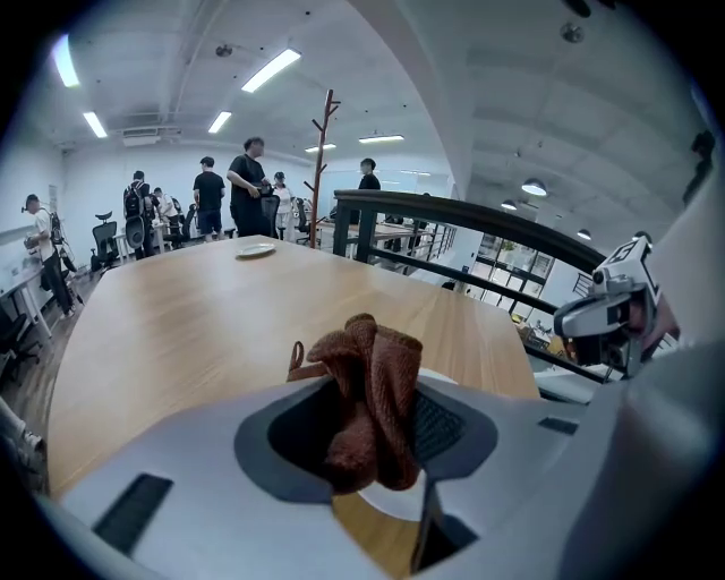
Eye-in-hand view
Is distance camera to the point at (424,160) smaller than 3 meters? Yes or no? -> no
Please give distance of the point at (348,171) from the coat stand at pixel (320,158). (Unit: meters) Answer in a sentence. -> Taking depth into account, the point at (348,171) and the coat stand at pixel (320,158) are 4.751 meters apart.
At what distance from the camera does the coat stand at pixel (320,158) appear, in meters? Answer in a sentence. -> The coat stand at pixel (320,158) has a depth from the camera of 0.867 meters.
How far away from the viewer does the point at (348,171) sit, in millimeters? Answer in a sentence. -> Relative to the camera, the point at (348,171) sits at a depth of 4628 millimeters.
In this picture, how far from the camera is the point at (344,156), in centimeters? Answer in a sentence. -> From where the picture was taken, the point at (344,156) is about 438.0 centimeters away.
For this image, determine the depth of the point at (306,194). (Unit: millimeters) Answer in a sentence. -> The point at (306,194) has a depth from the camera of 5269 millimeters.
